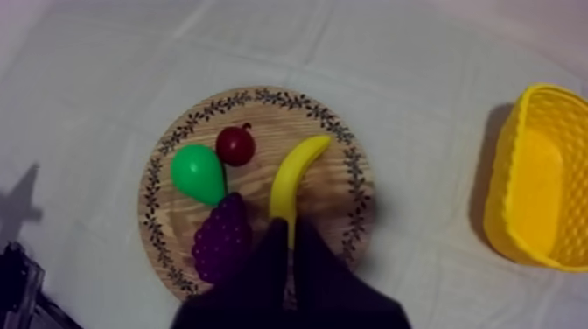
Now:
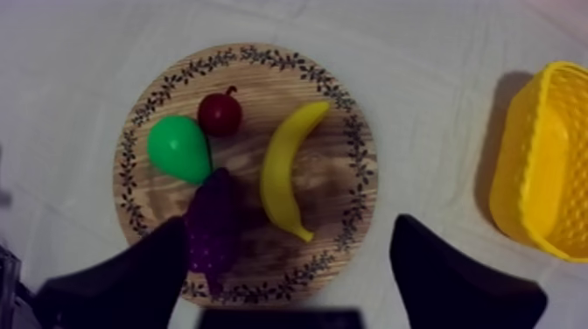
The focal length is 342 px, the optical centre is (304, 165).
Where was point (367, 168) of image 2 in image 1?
[364, 193]
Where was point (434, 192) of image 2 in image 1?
[429, 216]
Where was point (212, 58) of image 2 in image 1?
[230, 98]
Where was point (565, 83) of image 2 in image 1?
[552, 107]
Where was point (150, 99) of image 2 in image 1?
[175, 132]
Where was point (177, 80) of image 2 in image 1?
[199, 116]
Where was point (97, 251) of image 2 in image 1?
[118, 265]
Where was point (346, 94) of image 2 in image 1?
[346, 129]
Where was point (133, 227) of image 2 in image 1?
[153, 242]
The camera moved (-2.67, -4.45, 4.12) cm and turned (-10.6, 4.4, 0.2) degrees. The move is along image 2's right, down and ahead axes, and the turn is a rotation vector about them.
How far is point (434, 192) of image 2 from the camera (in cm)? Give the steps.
Same point in image 1: (429, 216)
Lens distortion: too large to triangulate
Depth ≈ 37.5 cm
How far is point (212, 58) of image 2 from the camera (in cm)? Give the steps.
Same point in image 1: (230, 98)
Lens distortion: too large to triangulate
Depth ≈ 37.3 cm
